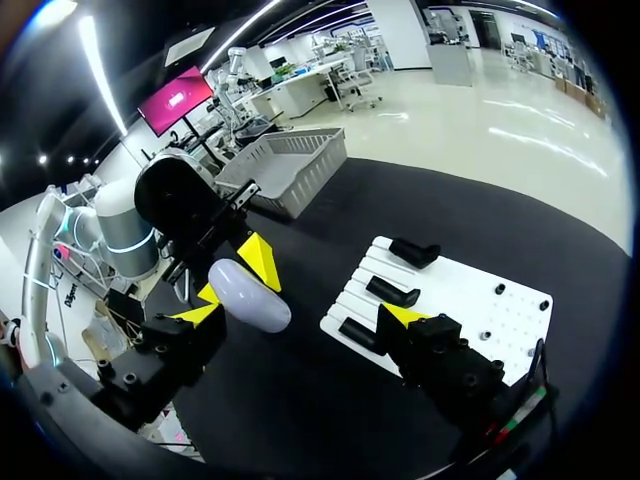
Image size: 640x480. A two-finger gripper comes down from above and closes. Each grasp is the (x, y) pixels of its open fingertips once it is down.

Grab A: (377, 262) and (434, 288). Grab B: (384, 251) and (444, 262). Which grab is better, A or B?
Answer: B

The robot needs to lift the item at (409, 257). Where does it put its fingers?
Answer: [[406, 271], [419, 244]]

